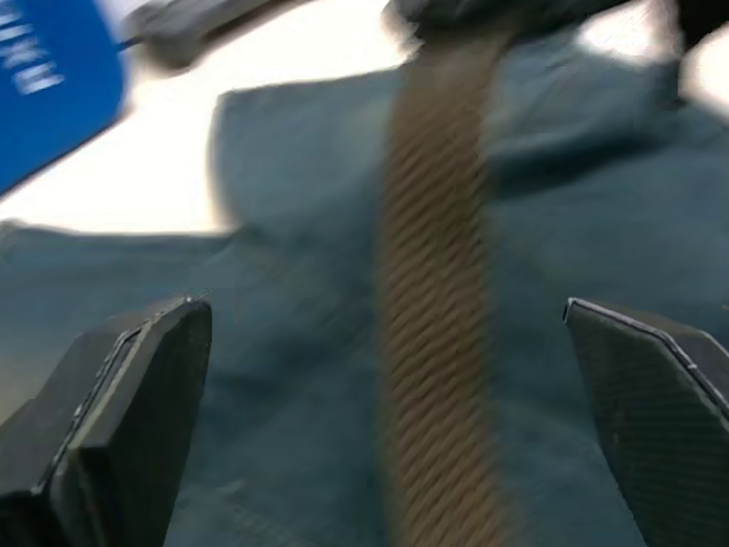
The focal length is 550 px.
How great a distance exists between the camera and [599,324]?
9.1 cm

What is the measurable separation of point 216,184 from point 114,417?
281mm

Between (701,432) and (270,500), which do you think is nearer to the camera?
(701,432)

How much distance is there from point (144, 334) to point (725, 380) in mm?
76

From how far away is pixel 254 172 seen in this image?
1.074 feet

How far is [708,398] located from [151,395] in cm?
6.9

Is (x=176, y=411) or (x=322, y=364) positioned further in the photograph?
(x=322, y=364)

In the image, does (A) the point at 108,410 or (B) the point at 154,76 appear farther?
(B) the point at 154,76

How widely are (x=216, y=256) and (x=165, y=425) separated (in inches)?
8.39

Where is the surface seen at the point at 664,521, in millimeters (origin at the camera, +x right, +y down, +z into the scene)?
(40, 33, 71)

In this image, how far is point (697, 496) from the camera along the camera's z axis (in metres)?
0.065

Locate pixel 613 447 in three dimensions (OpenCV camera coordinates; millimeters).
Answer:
(40, 28, 86)

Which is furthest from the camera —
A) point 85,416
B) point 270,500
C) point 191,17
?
point 191,17

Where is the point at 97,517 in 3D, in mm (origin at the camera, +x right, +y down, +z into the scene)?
(-30, 27, 60)

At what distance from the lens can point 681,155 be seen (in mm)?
293

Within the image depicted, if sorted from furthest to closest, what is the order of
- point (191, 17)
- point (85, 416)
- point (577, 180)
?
point (191, 17) → point (577, 180) → point (85, 416)

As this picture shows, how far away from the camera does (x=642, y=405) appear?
0.253ft

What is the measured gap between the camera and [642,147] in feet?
0.973

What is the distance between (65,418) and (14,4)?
359 mm

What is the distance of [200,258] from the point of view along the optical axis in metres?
0.283

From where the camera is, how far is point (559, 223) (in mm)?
263

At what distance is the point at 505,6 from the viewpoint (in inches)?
5.76
